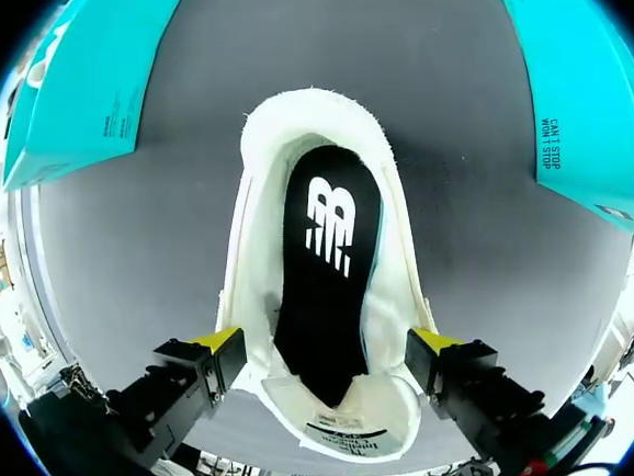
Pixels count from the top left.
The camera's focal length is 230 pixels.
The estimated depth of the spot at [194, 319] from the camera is 8 inches.
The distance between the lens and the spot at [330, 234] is 5 inches.
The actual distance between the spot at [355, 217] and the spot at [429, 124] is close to 4 inches.
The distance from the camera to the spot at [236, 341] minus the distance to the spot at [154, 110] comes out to -3 inches.
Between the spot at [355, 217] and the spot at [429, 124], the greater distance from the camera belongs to the spot at [429, 124].
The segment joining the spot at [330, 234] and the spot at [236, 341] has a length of 3 inches.
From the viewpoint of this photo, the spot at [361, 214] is 5 inches away.
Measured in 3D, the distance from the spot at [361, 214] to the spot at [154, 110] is 9 inches.
